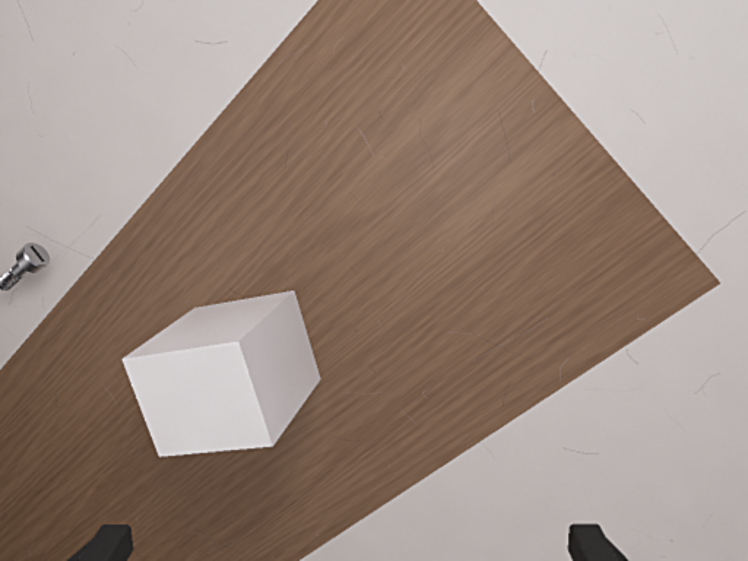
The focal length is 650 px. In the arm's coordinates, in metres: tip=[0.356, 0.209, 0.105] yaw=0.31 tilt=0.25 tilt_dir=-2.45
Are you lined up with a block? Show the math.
Block: pixel (225, 376)
Going straight down, the gripper lands at: (448, 299)
Offset right in the image ≈ -0.084 m
Offset up in the image ≈ -0.016 m
Image right, in the arm's axes = (cos(yaw), sin(yaw)) = (cos(0.31), sin(0.31)) = (0.952, 0.305)
Image up, in the arm's axes = (-sin(yaw), cos(yaw)) = (-0.305, 0.952)
Move = offset right * image right + offset up * image up = -0.084 * (0.952, 0.305) + (-0.016) * (-0.305, 0.952) = (-0.075, -0.041) m
New position = tip + move = (0.356, 0.209) + (-0.075, -0.041) = (0.281, 0.168) m
Length of the move = sqrt((-0.075)^2 + (-0.041)^2) = 0.085 m
Lined up (within 0.02 m)? 0.085 >= 0.02, so no
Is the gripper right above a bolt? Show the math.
Bolt: pixel (27, 262)
Going straight down, the gripper lands at: (448, 299)
Offset right in the image ≈ -0.221 m
Offset up in the image ≈ 0.010 m
Image right, in the arm's axes = (cos(yaw), sin(yaw)) = (cos(0.31), sin(0.31)) = (0.952, 0.305)
Image up, in the arm's axes = (-sin(yaw), cos(yaw)) = (-0.305, 0.952)
Move = offset right * image right + offset up * image up = -0.221 * (0.952, 0.305) + 0.010 * (-0.305, 0.952) = (-0.213, -0.058) m
New position = tip + move = (0.356, 0.209) + (-0.213, -0.058) = (0.143, 0.151) m
Length of the move = sqrt((-0.213)^2 + (-0.058)^2) = 0.221 m
Lined up (within 0.02 m)? 0.221 >= 0.02, so no
